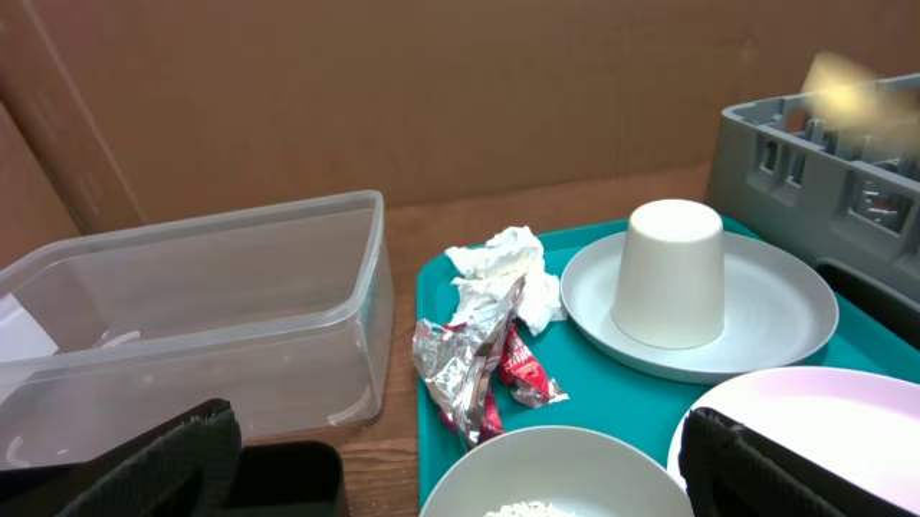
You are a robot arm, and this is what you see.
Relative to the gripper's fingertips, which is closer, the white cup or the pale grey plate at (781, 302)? white cup
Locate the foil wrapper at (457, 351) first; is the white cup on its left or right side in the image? right
